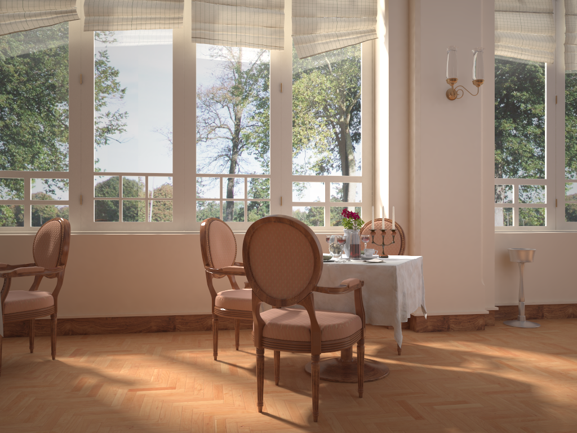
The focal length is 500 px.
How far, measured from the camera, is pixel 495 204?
15.5ft

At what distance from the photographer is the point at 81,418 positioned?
2.28 meters

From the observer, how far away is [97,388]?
2695 mm

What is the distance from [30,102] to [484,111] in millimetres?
3813

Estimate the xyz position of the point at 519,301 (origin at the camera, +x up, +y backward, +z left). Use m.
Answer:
(-0.70, -4.38, -2.03)

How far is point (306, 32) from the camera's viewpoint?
13.9 feet

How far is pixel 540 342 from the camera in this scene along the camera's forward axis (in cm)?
373

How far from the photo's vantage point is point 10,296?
3119mm

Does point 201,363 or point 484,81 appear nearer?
point 201,363

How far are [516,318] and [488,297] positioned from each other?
1.67ft

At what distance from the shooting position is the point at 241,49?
4345 mm

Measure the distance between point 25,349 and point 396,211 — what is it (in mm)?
3009

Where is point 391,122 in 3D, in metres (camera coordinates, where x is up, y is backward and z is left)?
(0.84, -4.19, -0.87)

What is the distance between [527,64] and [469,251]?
2034mm

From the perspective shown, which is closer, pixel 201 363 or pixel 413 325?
pixel 201 363

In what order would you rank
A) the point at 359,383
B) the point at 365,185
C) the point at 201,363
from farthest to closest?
the point at 365,185 → the point at 201,363 → the point at 359,383

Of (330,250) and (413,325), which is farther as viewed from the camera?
(413,325)

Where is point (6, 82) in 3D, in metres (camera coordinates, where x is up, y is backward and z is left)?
(1.13, -4.04, 2.28)

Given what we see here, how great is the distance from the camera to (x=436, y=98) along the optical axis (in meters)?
4.10

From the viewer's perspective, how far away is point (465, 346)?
3.61m

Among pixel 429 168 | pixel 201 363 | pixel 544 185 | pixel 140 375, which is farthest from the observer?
pixel 544 185

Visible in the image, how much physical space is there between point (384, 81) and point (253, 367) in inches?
104

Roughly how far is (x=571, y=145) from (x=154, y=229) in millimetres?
4027
